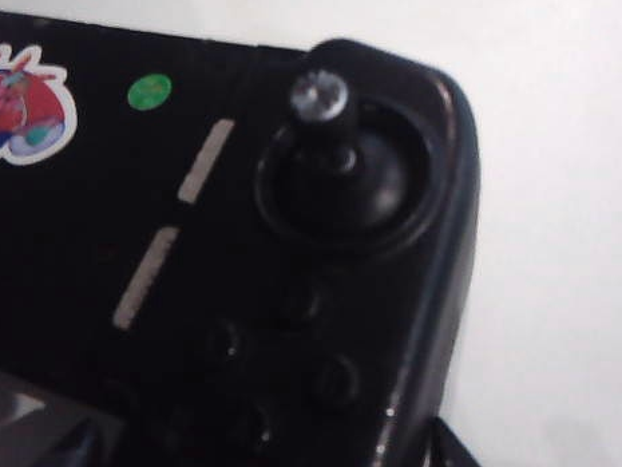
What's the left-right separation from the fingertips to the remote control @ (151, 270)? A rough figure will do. Left 2cm
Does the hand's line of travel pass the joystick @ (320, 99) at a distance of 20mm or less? No
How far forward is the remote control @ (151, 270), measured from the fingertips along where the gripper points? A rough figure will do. Roughly 2cm
